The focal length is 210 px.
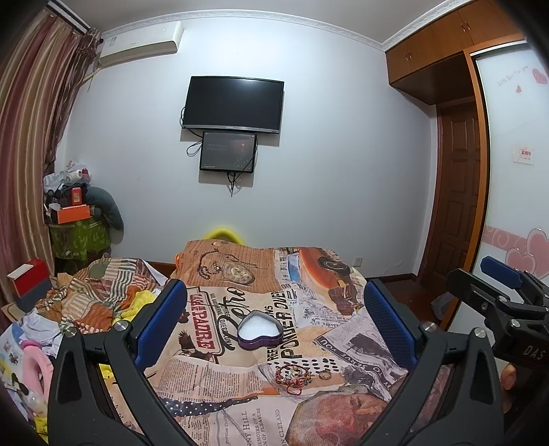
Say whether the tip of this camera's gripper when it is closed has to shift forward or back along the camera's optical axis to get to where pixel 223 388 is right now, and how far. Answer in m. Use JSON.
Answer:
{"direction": "forward", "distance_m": 0.139}

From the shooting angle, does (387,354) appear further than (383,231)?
No

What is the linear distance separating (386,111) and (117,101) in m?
2.468

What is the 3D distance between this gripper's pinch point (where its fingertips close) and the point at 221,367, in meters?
0.330

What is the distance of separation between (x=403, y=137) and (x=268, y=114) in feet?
4.466

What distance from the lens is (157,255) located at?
1.565 meters

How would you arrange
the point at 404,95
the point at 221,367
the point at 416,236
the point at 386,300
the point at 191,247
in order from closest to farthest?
the point at 386,300 → the point at 221,367 → the point at 191,247 → the point at 404,95 → the point at 416,236

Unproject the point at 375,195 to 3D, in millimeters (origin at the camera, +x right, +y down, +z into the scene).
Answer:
(912, -232, 1765)

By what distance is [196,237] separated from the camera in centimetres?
159.6

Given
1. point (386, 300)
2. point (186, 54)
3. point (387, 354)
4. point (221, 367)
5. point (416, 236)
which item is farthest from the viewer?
point (416, 236)

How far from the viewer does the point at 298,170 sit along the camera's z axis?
1.612 m

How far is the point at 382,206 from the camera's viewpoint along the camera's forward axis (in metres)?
1.798

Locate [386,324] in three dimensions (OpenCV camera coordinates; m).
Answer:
(0.052, 0.048, 0.080)

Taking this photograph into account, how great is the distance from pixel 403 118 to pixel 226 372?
7.674 feet

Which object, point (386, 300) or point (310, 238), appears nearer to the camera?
point (386, 300)

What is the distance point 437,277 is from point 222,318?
216.7cm

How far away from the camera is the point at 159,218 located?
1511mm

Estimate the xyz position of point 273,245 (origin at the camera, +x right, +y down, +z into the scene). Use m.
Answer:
(-0.012, 0.199, 1.707)

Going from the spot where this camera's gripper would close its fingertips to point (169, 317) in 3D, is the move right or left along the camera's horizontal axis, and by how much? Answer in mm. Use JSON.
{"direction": "left", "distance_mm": 51}

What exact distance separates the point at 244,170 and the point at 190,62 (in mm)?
1086

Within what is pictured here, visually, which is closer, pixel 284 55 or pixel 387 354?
pixel 387 354

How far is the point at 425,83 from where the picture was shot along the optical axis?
4.103 feet

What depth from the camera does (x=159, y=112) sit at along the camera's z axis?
1.336 meters

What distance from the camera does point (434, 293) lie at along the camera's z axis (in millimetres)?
1627

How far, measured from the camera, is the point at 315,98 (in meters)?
1.507

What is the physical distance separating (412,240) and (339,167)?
3.983 feet

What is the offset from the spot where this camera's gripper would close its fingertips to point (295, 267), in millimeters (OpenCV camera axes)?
(93, 174, 813)
